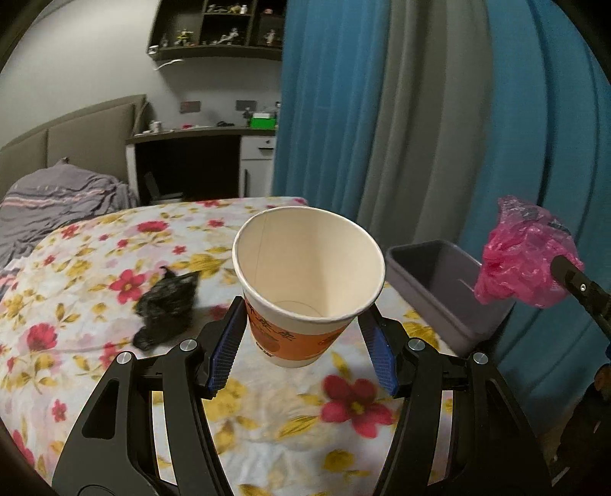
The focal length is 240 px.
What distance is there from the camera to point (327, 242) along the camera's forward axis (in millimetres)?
128

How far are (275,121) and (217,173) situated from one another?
1.847ft

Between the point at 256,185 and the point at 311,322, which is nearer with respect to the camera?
the point at 311,322

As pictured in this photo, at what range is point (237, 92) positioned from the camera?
1511mm

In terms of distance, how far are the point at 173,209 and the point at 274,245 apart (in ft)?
1.729

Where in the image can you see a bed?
(57, 202)

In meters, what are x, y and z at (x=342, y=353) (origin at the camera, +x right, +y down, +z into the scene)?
(0.045, 0.127, 0.244)

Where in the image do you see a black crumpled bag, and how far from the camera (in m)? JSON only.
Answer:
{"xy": [168, 305], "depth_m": 0.212}

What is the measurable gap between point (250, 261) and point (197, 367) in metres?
0.059

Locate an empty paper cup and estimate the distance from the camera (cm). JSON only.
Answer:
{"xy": [306, 282], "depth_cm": 14.1}

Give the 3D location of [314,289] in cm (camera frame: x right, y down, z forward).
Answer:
(0.7, 2.8, 14.2)

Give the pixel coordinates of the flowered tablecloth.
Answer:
(96, 286)

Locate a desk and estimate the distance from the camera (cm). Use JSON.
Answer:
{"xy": [199, 164], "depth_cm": 137.0}

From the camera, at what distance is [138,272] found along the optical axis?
309 mm

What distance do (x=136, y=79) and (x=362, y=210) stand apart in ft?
6.253

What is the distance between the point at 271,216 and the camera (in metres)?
0.117

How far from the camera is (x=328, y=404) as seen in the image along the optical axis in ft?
0.612

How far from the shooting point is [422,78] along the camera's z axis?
1.240ft

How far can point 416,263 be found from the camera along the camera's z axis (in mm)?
442

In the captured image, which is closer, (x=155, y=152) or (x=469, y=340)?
(x=469, y=340)

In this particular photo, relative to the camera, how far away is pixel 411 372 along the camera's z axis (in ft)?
0.207

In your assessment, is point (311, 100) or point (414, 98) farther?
point (311, 100)
